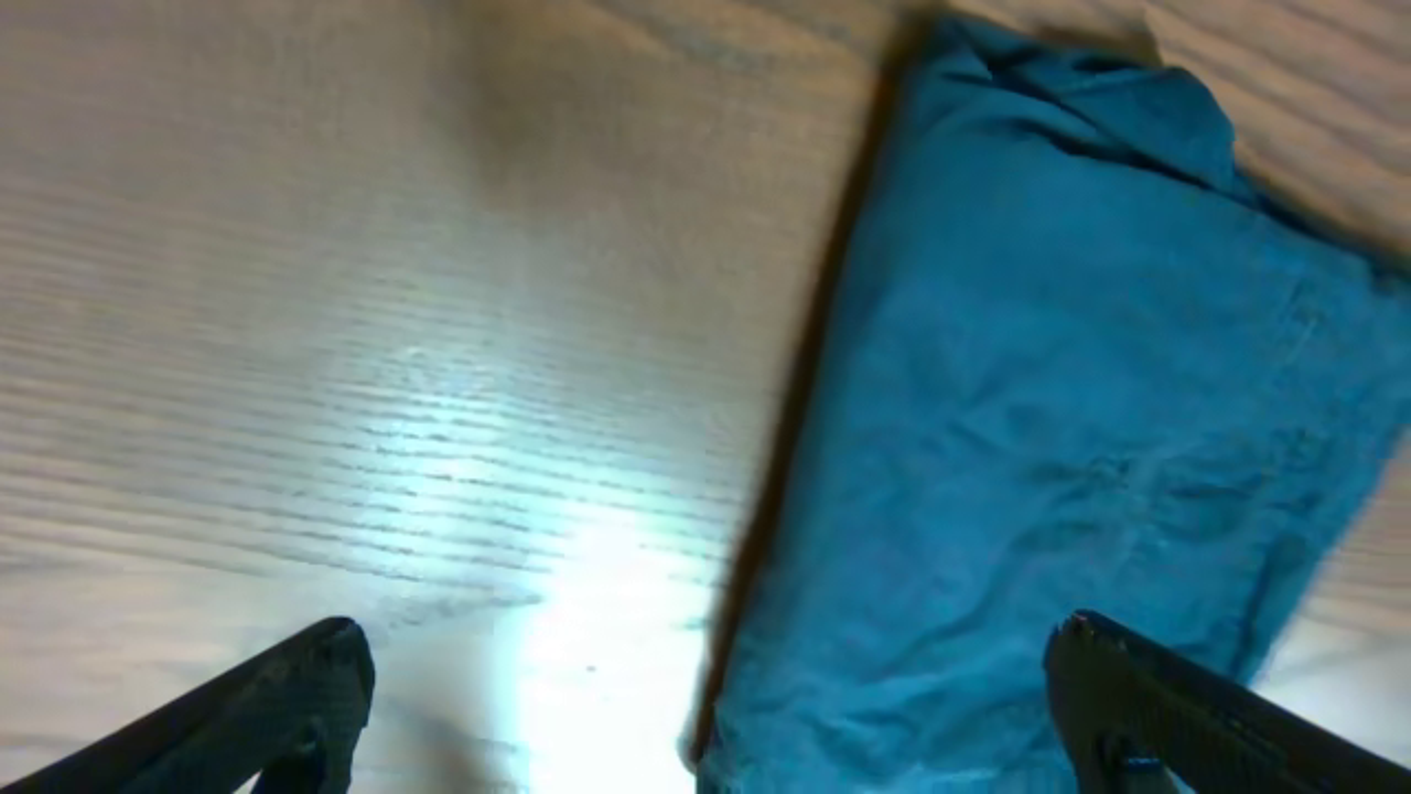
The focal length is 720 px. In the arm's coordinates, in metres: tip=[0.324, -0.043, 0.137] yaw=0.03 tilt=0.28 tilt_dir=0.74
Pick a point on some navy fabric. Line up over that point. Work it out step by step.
Navy fabric: pixel (1110, 404)
Where the gripper would land: (613, 379)
Gap right in the image ≈ 0.162 m
Gap up in the image ≈ -0.007 m
Image right, in the arm's axes = (cos(yaw), sin(yaw)) = (cos(0.03), sin(0.03)) = (1.000, 0.030)
Image up, in the arm's axes = (-sin(yaw), cos(yaw)) = (-0.030, 1.000)
Move = gap right · image right + gap up · image up = 0.162 · (1.000, 0.030) + (-0.007) · (-0.030, 1.000) = (0.162, -0.002) m
Goal = tip + move = (0.324, -0.043) + (0.162, -0.002) = (0.486, -0.045) m
Distance to move = √(0.162² + (-0.002)²) = 0.162 m
Lined up before moving (within 0.02 m)? 0.162 ≥ 0.02, so no
